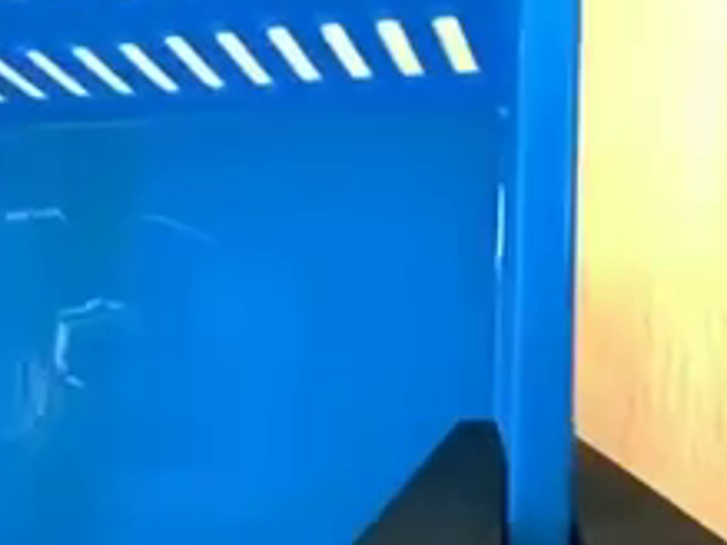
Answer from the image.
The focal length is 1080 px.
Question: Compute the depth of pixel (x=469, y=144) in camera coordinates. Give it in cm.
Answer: Roughly 16.7 cm.

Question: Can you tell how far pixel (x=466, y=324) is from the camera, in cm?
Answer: 16.2 cm or so.

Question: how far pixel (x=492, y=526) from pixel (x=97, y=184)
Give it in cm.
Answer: I get 12.3 cm.

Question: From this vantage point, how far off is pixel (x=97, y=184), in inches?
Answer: The depth is 7.3 in.

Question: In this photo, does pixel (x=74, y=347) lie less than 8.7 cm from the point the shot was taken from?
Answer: nope

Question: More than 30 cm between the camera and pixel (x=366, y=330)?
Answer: nope

